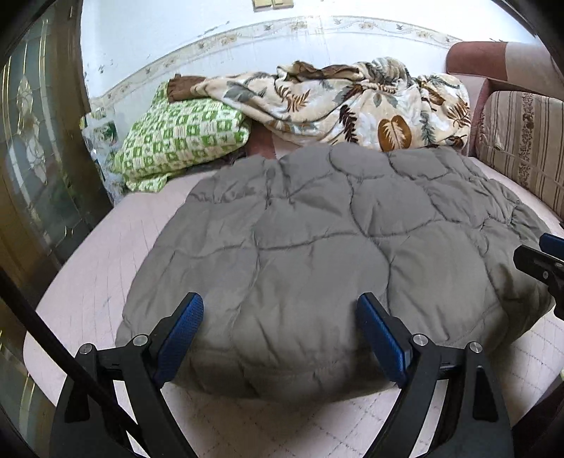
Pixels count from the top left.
How far into the scene is pixel (455, 325), counting from the camera?
(A) 96 millimetres (B) 46 millimetres

A

Measure how far pixel (232, 85) and pixel (116, 124) are from each other.
(A) 1121 millimetres (B) 703 millimetres

B

Pixel (232, 85) or pixel (314, 220): which one is farther away from the camera?
(A) pixel (232, 85) (B) pixel (314, 220)

A

What's the range from the camera to pixel (318, 357)?
(A) 108 millimetres (B) 189 millimetres

A

If I'm looking through this camera, how far away is pixel (116, 124)?
(A) 1417 millimetres (B) 386 millimetres (C) 740 millimetres (D) 201 millimetres

C

